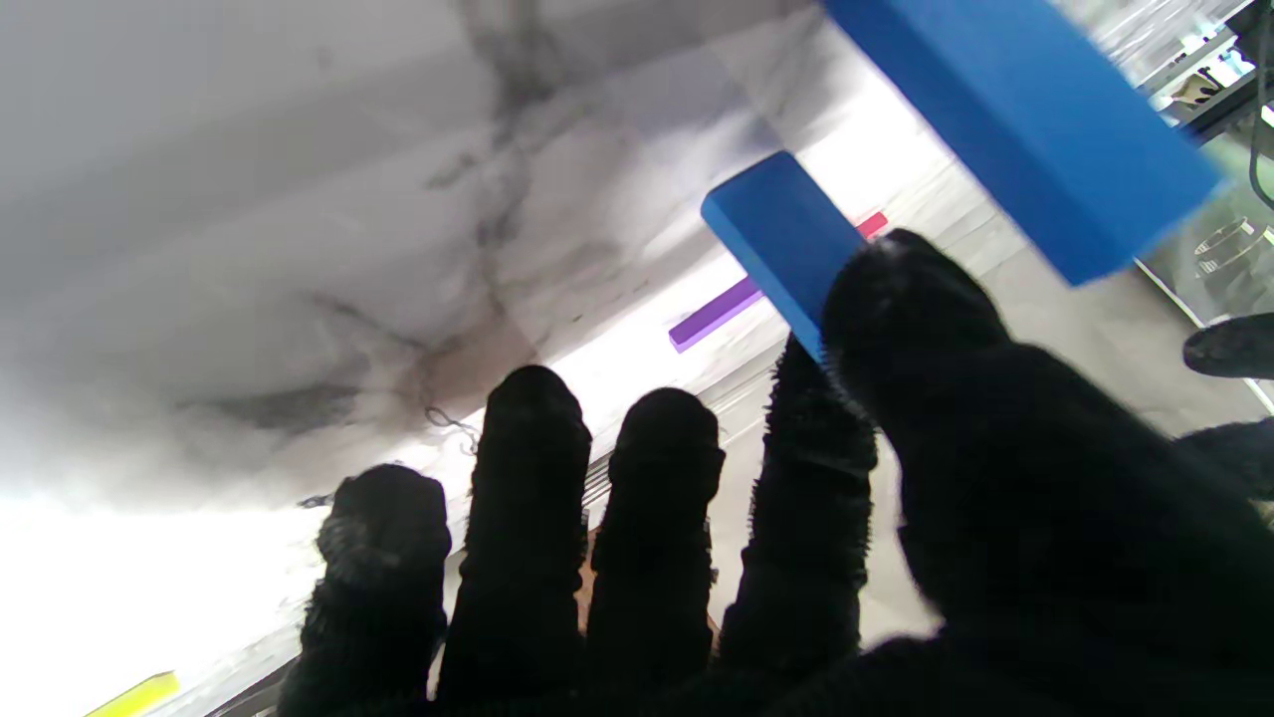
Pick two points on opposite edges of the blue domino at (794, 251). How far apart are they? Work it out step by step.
Actual span ≈ 2.0 cm
Edge pixels: (756, 282), (842, 214)
Apparent span = sqrt((842 - 756)^2 + (282 - 214)^2) = 110 px
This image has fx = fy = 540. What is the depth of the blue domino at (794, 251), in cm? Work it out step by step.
Depth = focal length * actual span / apparent span = 540 * 2.0 / 110 = 9.8 cm
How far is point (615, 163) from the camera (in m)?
0.070
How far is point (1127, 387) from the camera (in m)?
0.848
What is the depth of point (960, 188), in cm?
39.2
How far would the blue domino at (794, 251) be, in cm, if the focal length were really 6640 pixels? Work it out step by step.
Depth = focal length * actual span / apparent span = 6640 * 2.0 / 110 = 120.7 cm
